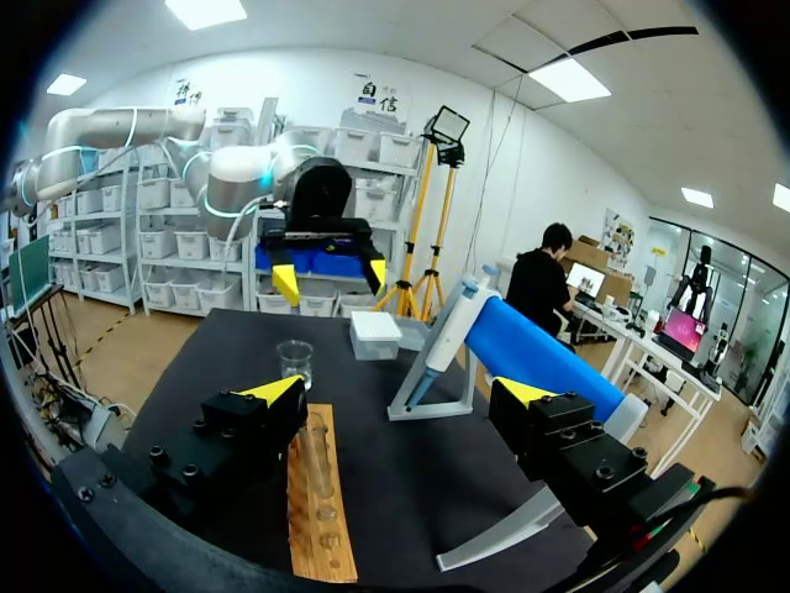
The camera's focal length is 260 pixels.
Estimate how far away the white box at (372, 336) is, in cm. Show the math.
Physical size ~ 11.5 cm
Edges: (351, 336), (401, 336)
Size in the image = 401 - 351 = 50 px
Distance = focal length * physical size / size in the image = 260 * 11.5 / 50 = 59.8 cm
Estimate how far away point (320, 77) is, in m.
1.718
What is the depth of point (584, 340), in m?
2.670
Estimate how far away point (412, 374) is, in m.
0.406
